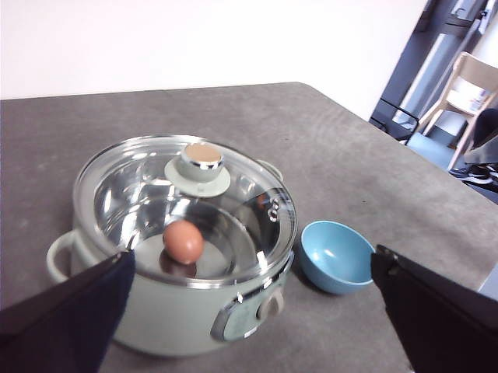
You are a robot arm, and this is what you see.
Keeping the lid where it is, which way must the blue bowl seen at <334, 260> be moved to reach it, right or left?

left

Left or right: which way does the egg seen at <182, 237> travel to reach the blue bowl seen at <334, 260> in this shot?

right

Toward the lid in the image: is the blue bowl seen at <334, 260> moved up or down?

up

Is the egg too wide to fit between gripper fingers opened all the way to 3.4 in?

no

